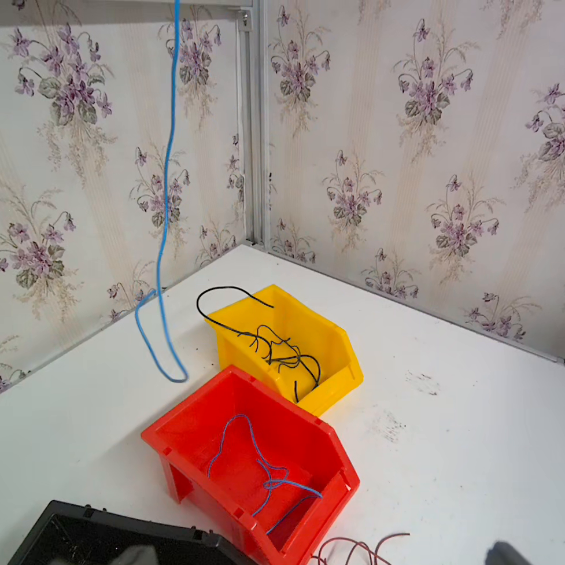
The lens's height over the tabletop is 385 mm.
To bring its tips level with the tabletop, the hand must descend 286 mm.
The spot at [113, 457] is 0 mm above the tabletop.
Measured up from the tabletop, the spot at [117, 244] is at 83 mm.
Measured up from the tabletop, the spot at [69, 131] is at 236 mm.
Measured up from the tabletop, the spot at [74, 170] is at 193 mm.
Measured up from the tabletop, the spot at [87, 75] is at 291 mm.
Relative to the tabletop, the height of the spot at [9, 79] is 293 mm.
